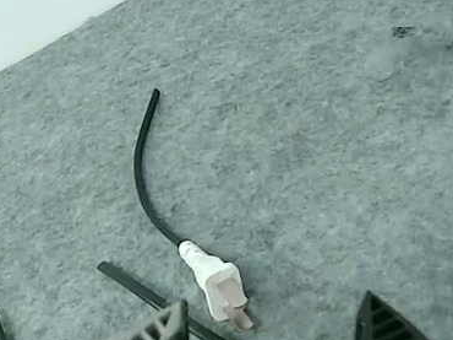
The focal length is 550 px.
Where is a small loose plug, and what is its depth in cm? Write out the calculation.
Pixel: (222, 293)
Endpoints: (203, 251), (243, 328)
Size in the image = sqrt((243 - 203)**2 + (328 - 251)**2) = 87 px
Real size ~ 3.4 cm
Depth = focal length * real size / size in the image = 550 * 3.4 / 87 = 21.5 cm
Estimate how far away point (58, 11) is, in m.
0.40
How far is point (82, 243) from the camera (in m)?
0.27
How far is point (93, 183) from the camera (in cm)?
29.5
